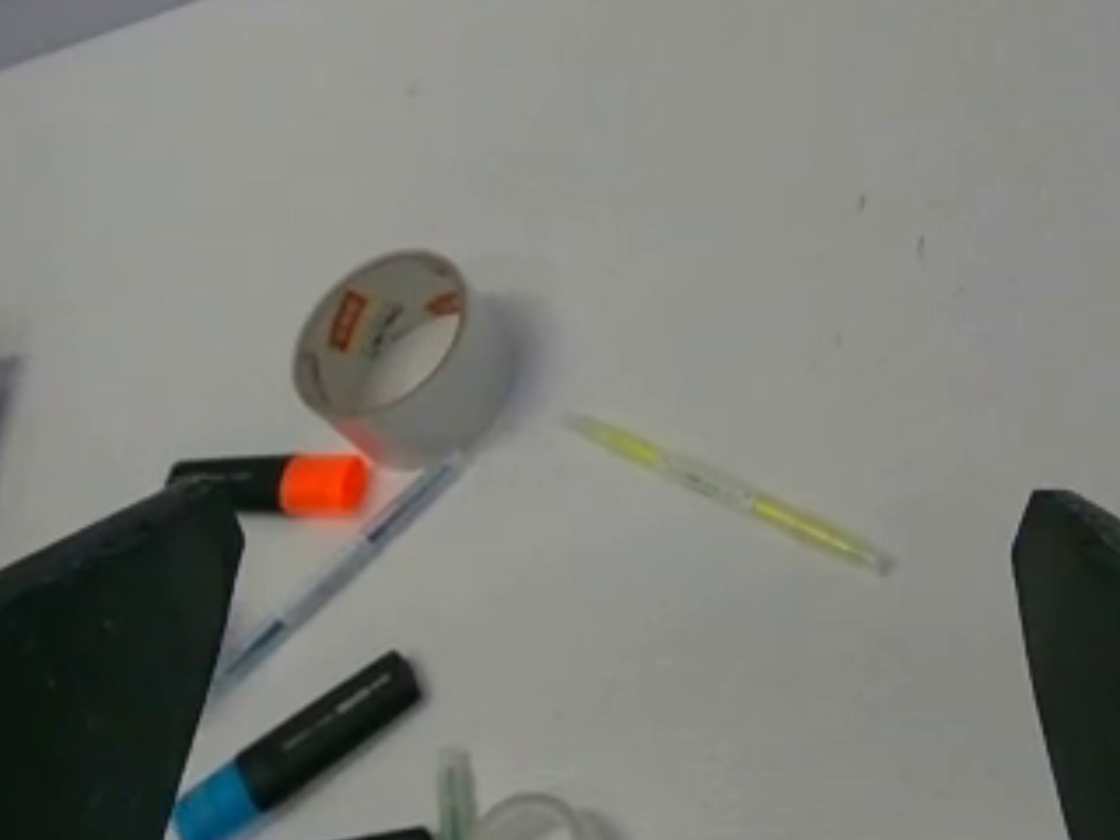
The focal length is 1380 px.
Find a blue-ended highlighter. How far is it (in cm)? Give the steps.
Pixel: (278, 764)
Edges: (179, 836), (412, 669)
Apparent size = sqrt((412 - 179)^2 + (836 - 669)^2) = 287 px
Physical size ≈ 10.7 cm
Distance from the camera = focal length * physical size / apparent size = 1380 * 10.7 / 287 = 51.4 cm
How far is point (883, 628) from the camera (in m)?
0.472
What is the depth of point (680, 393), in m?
0.558
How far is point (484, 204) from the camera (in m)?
0.663
